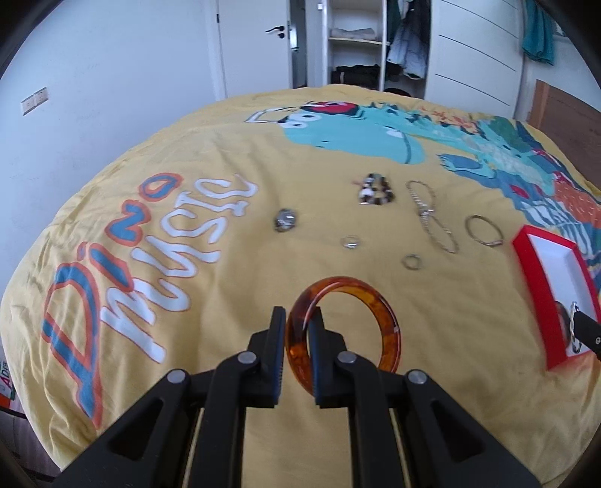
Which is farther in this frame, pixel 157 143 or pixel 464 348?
pixel 157 143

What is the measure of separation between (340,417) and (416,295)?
0.13 meters

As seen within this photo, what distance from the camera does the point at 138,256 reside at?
22.5 cm

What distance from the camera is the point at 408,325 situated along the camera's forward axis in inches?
7.05

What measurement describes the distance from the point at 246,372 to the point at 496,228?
0.39 metres

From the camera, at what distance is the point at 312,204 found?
29.8cm

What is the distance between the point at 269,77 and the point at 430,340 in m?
2.00

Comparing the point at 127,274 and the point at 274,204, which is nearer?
the point at 127,274

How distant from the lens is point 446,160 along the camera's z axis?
0.40 meters

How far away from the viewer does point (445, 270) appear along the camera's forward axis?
0.22m

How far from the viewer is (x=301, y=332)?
0.341 feet

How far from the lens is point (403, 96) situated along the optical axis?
0.86 meters

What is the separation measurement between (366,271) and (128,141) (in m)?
1.70

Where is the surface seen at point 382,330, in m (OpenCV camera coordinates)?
(0.053, 0.049, 0.133)

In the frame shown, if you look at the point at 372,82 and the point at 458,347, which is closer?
the point at 458,347

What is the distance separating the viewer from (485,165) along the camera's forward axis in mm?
397

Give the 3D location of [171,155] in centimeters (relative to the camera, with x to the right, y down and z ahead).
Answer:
(-28.5, -22.0, 43.1)
